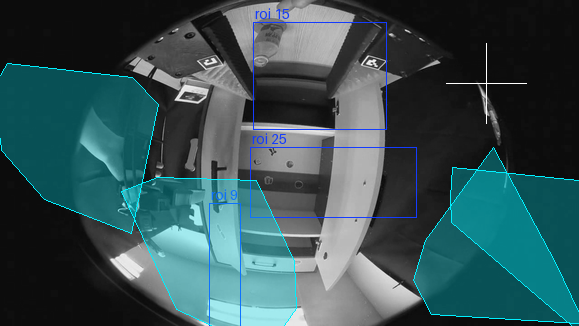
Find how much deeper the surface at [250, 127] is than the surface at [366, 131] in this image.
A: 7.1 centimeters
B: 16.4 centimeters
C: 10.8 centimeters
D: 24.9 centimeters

D

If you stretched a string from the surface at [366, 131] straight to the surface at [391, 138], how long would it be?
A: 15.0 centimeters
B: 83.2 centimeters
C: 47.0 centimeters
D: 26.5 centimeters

B

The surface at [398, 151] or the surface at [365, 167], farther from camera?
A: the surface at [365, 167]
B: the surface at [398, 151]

B

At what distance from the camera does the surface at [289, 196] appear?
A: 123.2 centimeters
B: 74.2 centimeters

B

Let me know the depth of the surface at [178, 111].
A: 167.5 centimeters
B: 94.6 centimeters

B

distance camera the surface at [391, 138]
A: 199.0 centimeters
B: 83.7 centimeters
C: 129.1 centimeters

B

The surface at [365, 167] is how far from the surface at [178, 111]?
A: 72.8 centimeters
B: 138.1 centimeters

B

